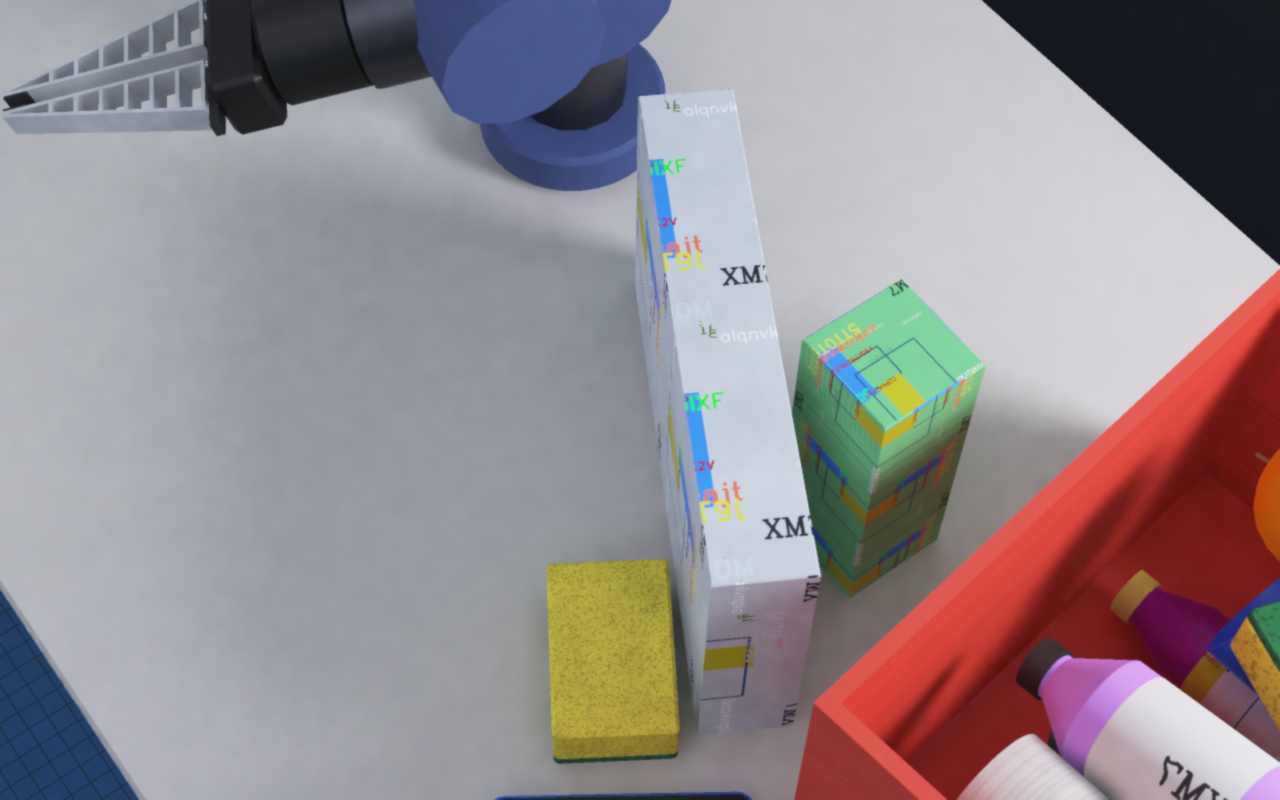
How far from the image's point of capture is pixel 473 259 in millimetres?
1369

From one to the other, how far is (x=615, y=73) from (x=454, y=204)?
14.1 cm

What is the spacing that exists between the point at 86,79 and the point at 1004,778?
63.3 cm

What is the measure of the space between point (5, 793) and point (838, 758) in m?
1.328

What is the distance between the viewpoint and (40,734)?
6.909 feet

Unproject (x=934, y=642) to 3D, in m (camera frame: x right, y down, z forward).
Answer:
(0.146, 0.120, 1.028)

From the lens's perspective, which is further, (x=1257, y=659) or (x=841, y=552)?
(x=841, y=552)

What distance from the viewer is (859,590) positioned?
1239 mm

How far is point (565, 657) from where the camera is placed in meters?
1.174

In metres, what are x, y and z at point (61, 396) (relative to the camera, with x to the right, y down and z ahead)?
(-0.366, -0.002, 1.309)

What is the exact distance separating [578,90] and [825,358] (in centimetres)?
34.0

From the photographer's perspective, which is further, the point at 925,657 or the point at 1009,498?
the point at 1009,498

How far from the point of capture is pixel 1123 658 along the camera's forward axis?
1.217 meters

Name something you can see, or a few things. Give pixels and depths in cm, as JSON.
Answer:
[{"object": "box", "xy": [881, 432], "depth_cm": 107.9}]

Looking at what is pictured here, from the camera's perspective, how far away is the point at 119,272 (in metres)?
1.360

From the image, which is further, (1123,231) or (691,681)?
(1123,231)

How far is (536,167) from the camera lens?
1381 mm

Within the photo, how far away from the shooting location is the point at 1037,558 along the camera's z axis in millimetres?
1080
